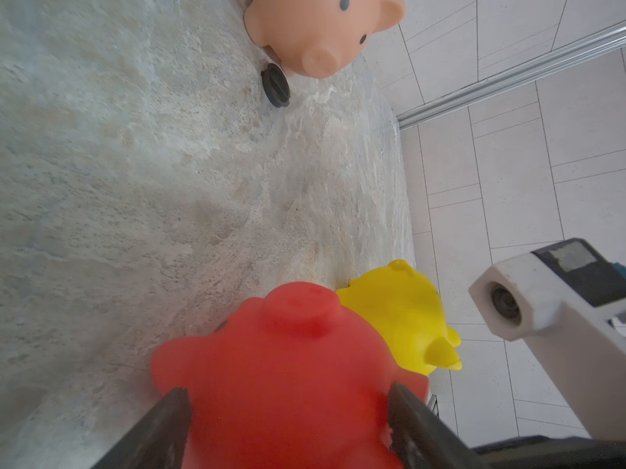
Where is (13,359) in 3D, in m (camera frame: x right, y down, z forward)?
(-0.102, 0.040, 0.078)

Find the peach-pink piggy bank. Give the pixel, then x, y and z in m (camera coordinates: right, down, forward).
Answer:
(314, 28), at (0.000, -0.142, 0.200)

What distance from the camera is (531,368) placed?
25.14 inches

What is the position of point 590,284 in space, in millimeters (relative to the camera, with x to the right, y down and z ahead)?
(128, 22, 134)

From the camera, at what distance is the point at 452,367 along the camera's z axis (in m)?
0.25

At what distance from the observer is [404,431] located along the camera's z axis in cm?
8.1

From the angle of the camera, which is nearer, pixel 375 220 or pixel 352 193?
pixel 352 193

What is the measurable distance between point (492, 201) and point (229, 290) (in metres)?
0.74

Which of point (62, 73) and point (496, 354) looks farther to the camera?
point (496, 354)

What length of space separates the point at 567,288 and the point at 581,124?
0.73 meters

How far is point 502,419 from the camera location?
654 millimetres

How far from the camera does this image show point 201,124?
16.3 centimetres

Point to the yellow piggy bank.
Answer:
(400, 313)

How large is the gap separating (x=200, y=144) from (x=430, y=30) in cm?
58.7

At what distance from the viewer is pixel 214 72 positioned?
0.587 ft

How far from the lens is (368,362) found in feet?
0.33

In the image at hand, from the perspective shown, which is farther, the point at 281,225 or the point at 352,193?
the point at 352,193

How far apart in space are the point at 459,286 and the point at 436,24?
0.55 meters

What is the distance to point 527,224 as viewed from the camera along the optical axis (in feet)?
2.19
